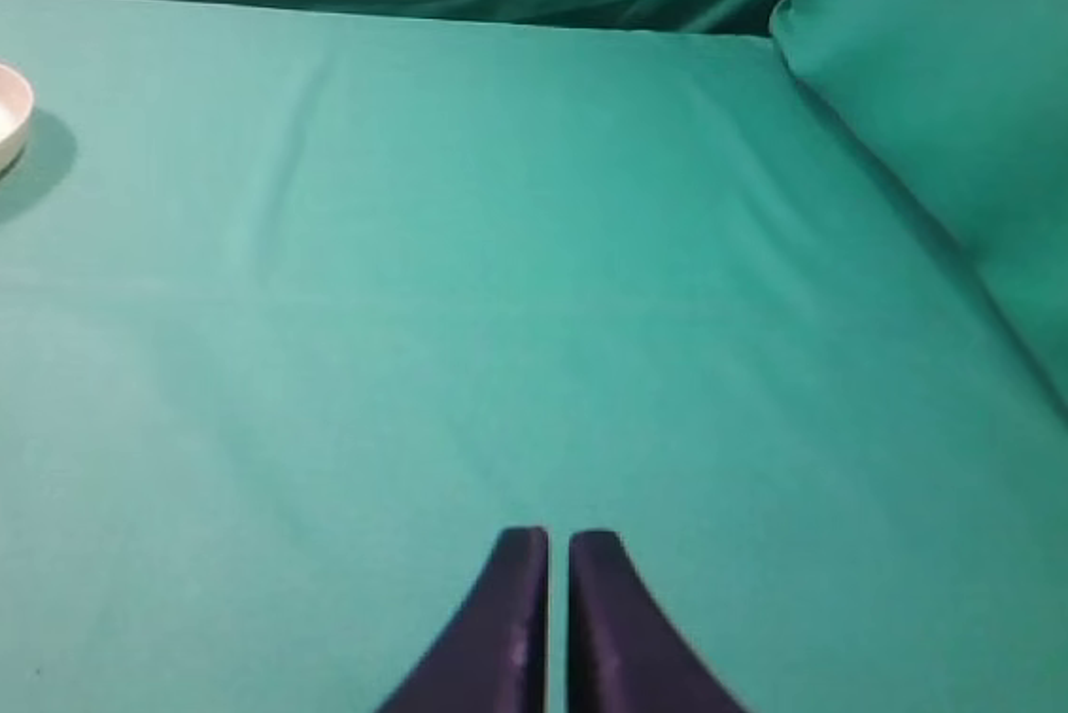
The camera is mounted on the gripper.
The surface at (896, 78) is 5.4 cm above the work surface.
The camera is 23.3 cm above the work surface.
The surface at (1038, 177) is 6.6 cm above the work surface.
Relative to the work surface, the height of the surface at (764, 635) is 0.0 cm.
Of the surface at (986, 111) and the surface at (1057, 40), the surface at (1057, 40) is higher.
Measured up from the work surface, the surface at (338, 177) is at 0.0 cm.
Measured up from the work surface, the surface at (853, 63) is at 4.1 cm.
